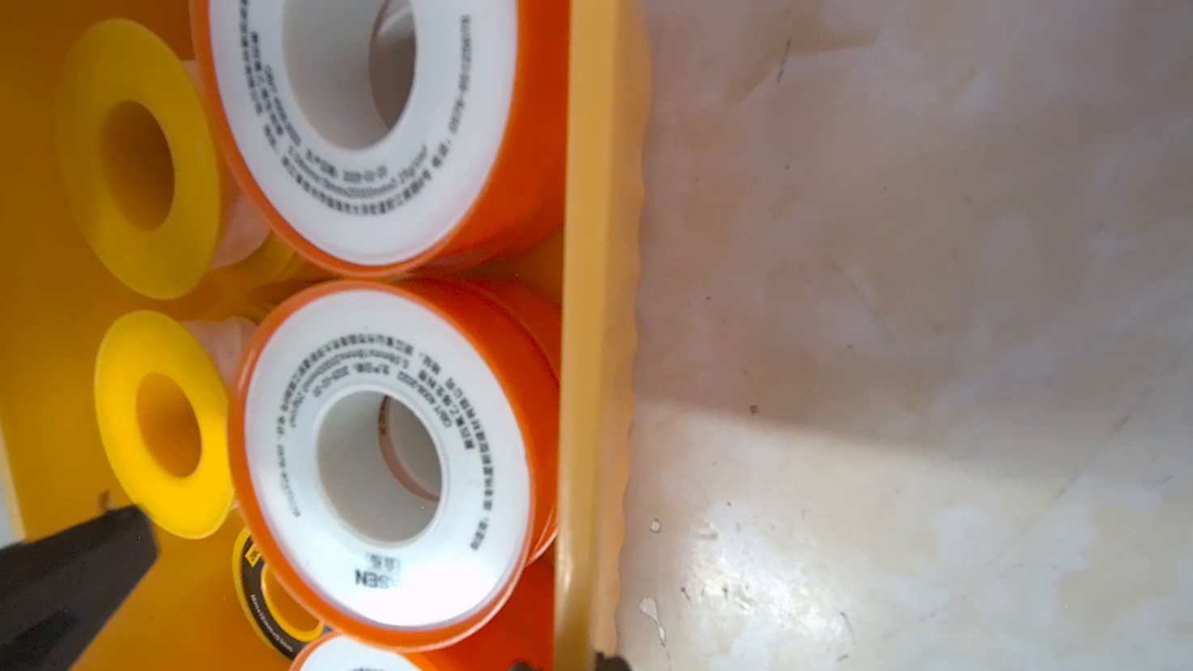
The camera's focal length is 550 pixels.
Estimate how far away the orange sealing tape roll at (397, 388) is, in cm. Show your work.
Physical size ≈ 7.3 cm
Edge pixels: (394, 284), (394, 649)
Size in pixels = 649 − 284 = 365 px
Depth = focal length × physical size / size in pixels = 550 × 7.3 / 365 = 11.0 cm
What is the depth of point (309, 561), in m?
0.12
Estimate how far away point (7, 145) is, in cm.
13.8
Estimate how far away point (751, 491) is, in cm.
13.6
